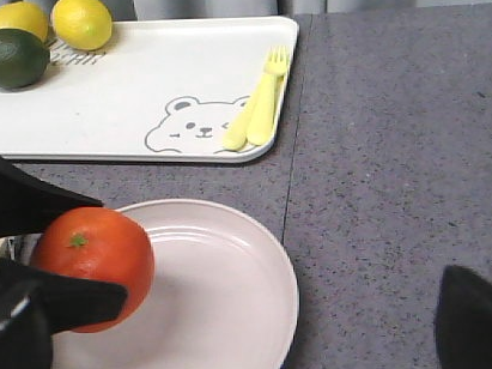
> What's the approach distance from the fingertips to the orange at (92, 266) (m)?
Roughly 0.177 metres ahead of the tips.
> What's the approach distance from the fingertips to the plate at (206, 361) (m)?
Roughly 0.202 metres ahead of the tips.
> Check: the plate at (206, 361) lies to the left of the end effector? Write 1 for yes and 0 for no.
1
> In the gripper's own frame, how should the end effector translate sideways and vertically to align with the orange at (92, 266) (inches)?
Go 3.2 inches to the left and 3.8 inches down.
